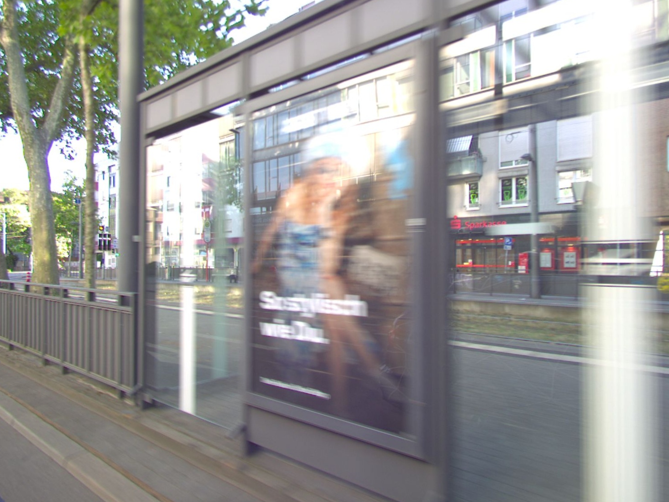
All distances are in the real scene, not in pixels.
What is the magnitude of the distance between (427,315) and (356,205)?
37.3 feet

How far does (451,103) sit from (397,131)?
0.30 meters

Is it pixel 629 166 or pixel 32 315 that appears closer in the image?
pixel 629 166

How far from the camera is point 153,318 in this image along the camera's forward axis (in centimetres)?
955

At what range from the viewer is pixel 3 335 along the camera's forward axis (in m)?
6.52

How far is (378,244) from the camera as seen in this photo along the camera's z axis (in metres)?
2.12

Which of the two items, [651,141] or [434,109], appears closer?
[651,141]

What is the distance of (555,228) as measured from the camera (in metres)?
1.75

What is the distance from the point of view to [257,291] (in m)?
20.2

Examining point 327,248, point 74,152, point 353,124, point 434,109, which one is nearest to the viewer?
point 434,109

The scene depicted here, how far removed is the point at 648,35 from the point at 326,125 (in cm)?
135

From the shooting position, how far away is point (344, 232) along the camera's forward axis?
220cm

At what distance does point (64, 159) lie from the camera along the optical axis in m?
20.5

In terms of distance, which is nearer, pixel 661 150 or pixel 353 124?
pixel 661 150

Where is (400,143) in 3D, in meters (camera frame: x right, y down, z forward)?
(0.31, -0.48, 2.09)

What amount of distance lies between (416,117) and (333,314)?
1165 centimetres

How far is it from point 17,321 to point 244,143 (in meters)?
5.13

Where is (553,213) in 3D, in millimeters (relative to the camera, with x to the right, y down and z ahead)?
(838, -140, 1749)

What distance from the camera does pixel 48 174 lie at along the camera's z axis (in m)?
13.9

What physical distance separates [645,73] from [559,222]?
0.55 m

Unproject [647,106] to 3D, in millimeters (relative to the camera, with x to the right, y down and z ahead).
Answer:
(1063, -478, 1555)

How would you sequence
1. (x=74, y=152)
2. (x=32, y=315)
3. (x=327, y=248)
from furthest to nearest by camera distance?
(x=74, y=152)
(x=32, y=315)
(x=327, y=248)

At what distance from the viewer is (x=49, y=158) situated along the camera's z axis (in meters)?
14.1
